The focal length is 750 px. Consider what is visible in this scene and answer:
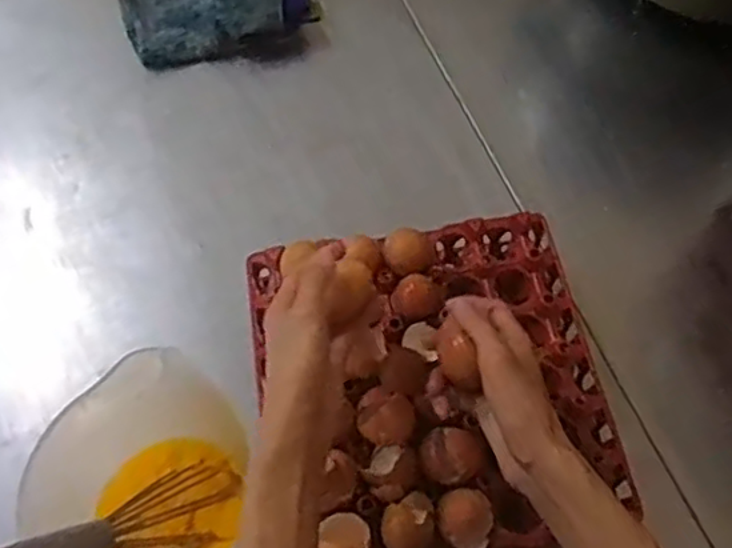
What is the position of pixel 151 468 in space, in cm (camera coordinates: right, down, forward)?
(-16.6, 14.9, 62.7)

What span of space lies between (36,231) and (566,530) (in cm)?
60.4

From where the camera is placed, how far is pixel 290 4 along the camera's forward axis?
887mm

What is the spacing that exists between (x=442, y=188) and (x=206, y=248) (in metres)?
0.273

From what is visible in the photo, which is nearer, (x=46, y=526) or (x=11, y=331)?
(x=46, y=526)

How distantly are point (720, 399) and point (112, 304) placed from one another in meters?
0.616

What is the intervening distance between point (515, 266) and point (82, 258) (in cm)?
44.4

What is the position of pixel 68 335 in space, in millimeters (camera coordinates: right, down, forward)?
(-286, 55, 767)

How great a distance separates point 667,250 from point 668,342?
4.51 inches

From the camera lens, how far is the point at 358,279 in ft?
1.842

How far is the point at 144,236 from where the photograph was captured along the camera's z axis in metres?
0.813

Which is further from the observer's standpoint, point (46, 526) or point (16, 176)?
point (16, 176)

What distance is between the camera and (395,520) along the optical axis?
579 millimetres

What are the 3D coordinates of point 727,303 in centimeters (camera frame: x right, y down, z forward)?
(39.1, 3.1, 78.5)

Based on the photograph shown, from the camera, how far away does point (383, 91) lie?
91.3cm

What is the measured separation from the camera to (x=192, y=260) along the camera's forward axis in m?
0.799

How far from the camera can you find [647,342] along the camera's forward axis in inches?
30.09

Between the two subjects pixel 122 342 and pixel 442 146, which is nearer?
pixel 122 342

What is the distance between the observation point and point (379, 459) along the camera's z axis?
61.3cm

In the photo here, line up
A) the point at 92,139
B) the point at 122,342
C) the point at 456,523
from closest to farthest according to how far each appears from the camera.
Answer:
the point at 456,523 < the point at 122,342 < the point at 92,139

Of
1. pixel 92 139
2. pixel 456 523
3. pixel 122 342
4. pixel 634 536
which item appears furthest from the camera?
pixel 92 139

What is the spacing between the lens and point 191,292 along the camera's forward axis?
2.572ft

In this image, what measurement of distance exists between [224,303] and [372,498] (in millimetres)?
270
